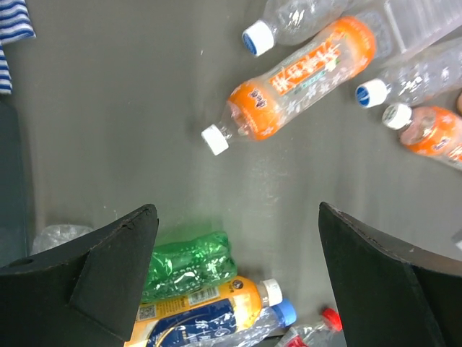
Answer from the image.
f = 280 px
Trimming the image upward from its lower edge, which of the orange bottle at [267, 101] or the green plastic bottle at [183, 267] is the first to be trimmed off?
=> The green plastic bottle.
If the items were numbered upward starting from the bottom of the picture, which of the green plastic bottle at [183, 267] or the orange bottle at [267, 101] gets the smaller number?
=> The green plastic bottle.
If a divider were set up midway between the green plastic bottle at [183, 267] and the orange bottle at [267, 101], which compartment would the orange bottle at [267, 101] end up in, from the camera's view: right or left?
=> Right.
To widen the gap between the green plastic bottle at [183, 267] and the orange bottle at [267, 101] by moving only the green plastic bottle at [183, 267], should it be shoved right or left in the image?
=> Left.
